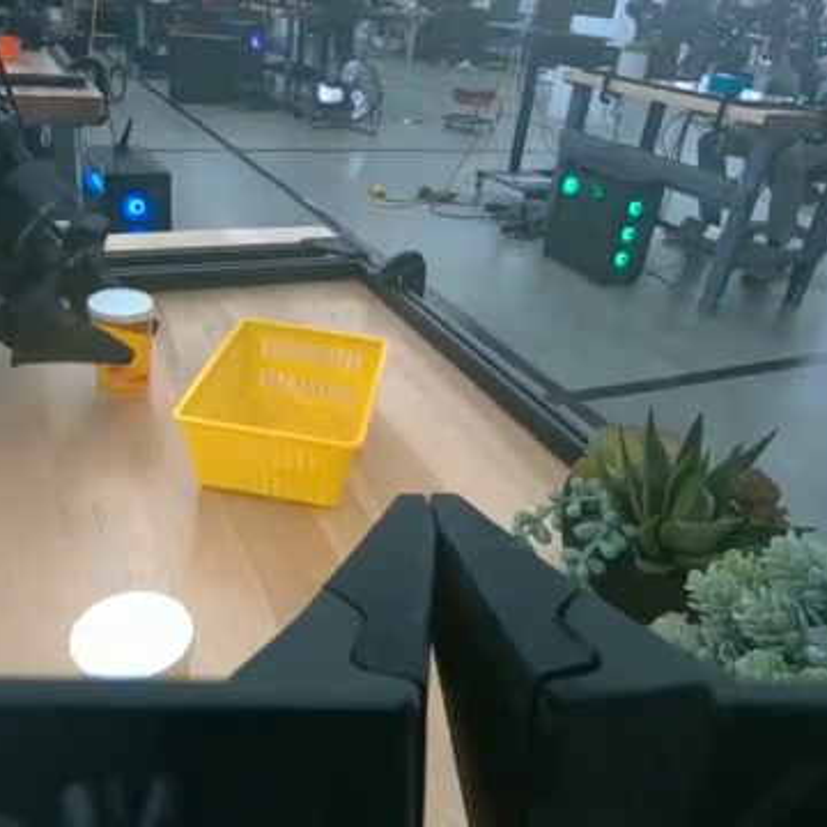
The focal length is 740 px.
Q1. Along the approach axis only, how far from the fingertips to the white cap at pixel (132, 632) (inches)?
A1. 5.2 in

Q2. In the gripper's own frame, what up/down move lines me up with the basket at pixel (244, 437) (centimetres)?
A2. Down: 11.3 cm

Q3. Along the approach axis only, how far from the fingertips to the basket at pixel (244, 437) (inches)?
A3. 12.1 in

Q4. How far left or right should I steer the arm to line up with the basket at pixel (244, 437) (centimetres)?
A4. Left: 7.1 cm

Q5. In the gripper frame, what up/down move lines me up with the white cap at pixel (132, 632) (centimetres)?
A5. Down: 12.0 cm

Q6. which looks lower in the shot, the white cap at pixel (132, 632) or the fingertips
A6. The white cap at pixel (132, 632)

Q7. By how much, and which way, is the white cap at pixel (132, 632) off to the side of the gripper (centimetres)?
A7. Left: 9.1 cm

